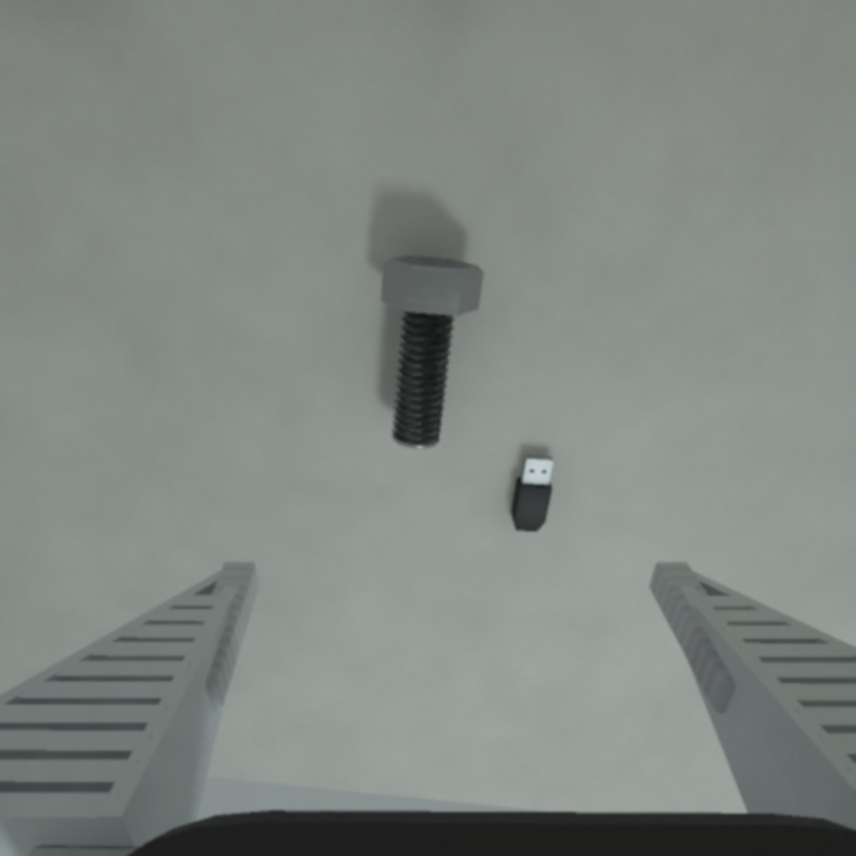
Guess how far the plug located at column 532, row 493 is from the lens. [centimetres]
25.7 cm

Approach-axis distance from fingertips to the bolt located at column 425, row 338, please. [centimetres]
11.7 cm

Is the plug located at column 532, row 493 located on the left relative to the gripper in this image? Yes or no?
No

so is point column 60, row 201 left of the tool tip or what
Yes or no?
Yes

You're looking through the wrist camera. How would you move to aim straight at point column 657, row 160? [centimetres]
Right: 8.0 cm, up: 6.5 cm

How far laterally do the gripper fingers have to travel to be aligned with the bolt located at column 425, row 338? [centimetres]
Left: 0.2 cm

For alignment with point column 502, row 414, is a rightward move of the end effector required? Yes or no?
Yes

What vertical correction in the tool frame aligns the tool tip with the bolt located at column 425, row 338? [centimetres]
Up: 0.9 cm

